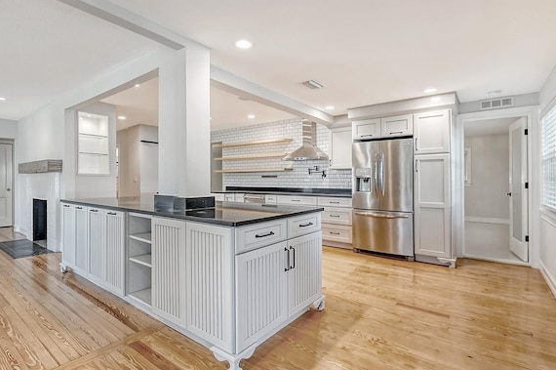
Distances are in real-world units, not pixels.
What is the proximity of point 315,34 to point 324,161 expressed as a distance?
12.1 ft

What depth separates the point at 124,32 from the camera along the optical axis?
2.48 meters

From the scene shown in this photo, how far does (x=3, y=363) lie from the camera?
1.85 meters

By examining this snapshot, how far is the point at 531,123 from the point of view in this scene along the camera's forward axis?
4.12 metres

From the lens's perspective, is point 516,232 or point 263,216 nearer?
point 263,216

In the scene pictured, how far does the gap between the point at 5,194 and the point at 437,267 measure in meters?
9.30

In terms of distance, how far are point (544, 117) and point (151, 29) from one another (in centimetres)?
448

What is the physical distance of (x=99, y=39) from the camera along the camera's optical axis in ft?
8.48

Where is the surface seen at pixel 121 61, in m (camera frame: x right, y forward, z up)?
(-1.70, 3.10, 1.33)

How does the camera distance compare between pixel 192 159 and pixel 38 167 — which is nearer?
pixel 192 159

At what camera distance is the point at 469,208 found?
785 centimetres

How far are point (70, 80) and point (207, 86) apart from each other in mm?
2348

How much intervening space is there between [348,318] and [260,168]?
4608mm

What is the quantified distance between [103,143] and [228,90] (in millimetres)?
2763

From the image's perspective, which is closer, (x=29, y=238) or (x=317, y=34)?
(x=317, y=34)

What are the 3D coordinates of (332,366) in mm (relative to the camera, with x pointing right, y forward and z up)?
(340, 1925, -1152)

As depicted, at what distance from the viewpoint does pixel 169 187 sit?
2.64 metres

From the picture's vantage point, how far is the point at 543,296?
3.16 metres

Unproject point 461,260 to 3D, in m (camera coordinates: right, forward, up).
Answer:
(2.76, 4.60, -1.13)

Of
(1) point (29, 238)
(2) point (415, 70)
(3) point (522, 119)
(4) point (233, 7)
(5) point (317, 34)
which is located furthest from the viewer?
(1) point (29, 238)

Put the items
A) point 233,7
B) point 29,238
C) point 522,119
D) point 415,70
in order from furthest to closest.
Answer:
1. point 29,238
2. point 522,119
3. point 415,70
4. point 233,7

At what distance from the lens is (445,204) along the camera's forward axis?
13.9 ft

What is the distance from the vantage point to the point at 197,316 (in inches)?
81.2
